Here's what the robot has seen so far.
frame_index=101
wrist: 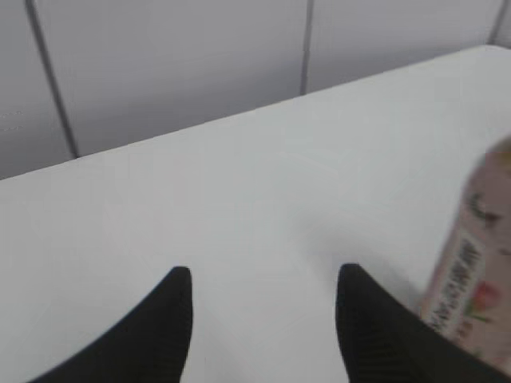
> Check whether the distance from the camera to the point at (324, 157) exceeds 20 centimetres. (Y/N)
Y
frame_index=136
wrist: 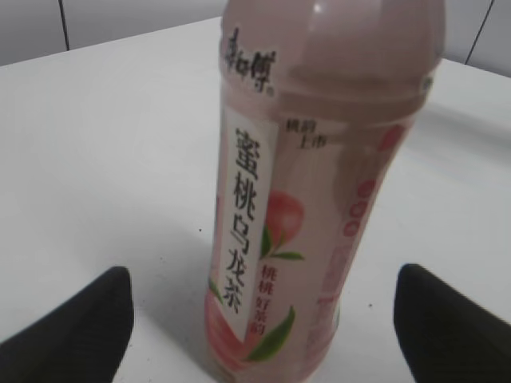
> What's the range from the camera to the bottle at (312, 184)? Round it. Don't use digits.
eleven centimetres
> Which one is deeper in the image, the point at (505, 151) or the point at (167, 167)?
the point at (505, 151)
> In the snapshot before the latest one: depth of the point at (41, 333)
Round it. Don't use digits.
thirty centimetres
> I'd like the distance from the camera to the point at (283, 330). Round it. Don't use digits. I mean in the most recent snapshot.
fifteen centimetres
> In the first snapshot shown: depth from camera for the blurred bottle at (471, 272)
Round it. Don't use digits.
nineteen centimetres
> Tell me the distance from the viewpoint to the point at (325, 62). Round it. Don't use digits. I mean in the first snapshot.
seventy-three centimetres
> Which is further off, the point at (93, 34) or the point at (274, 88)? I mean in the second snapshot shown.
the point at (93, 34)
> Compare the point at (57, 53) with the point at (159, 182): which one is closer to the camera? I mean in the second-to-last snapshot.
the point at (159, 182)
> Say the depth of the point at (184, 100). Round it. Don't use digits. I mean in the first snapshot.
sixty-four centimetres
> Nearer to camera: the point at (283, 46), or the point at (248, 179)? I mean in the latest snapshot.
the point at (283, 46)
